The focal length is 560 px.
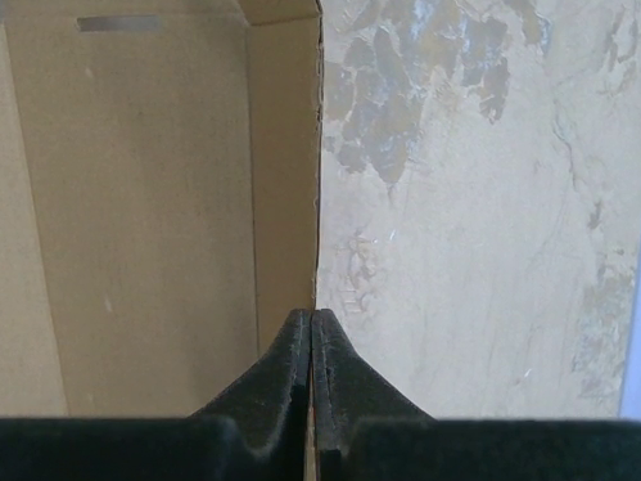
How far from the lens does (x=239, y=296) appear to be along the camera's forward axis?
231 mm

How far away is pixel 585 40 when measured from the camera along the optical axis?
0.371 m

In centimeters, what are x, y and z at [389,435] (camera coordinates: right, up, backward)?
(0.4, -1.2, -3.4)

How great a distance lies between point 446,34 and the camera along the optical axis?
310mm

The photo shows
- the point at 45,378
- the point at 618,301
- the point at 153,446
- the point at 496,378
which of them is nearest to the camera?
the point at 153,446

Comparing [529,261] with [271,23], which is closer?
[271,23]

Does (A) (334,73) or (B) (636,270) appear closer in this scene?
(A) (334,73)

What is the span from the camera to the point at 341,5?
0.888 feet

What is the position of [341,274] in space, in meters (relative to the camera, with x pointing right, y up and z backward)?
(0.012, -0.020, -0.318)

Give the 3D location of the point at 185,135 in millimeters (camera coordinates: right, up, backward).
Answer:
(-51, 39, -212)

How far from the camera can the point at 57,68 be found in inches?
7.84

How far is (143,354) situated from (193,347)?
2.1cm

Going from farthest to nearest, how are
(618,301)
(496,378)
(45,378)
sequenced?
1. (618,301)
2. (496,378)
3. (45,378)

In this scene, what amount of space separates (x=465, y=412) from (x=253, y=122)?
304 millimetres

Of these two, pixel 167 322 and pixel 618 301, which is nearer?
pixel 167 322

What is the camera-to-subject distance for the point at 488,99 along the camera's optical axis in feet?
1.118

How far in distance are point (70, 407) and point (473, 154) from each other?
0.262 meters

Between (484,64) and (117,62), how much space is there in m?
0.216

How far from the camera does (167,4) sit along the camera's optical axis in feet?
0.658

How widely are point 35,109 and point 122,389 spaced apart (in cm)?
11.7

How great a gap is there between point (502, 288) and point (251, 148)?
0.254 m

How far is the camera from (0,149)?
0.660ft

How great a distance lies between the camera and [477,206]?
1.188 ft
